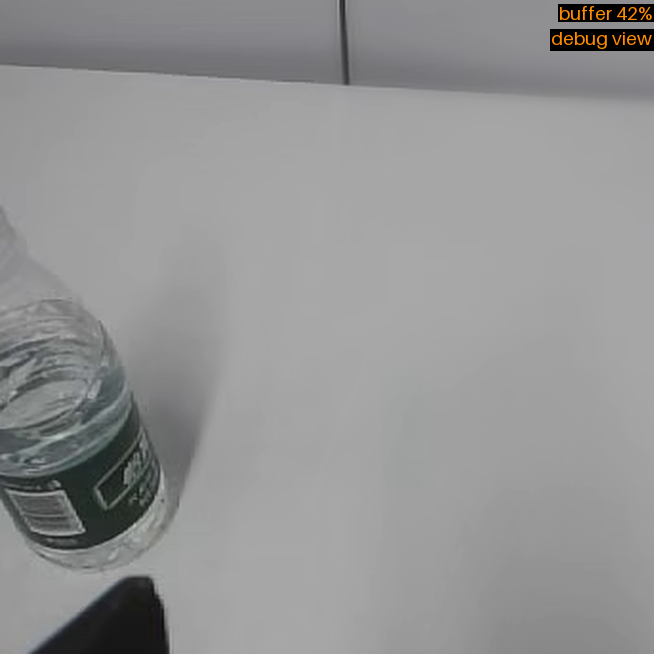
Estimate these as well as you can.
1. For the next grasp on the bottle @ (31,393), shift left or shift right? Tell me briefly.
The bottle @ (31,393) is positioned to the gripper's left.
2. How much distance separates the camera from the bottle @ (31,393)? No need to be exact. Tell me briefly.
The camera depth at the bottle @ (31,393) is 31 cm.
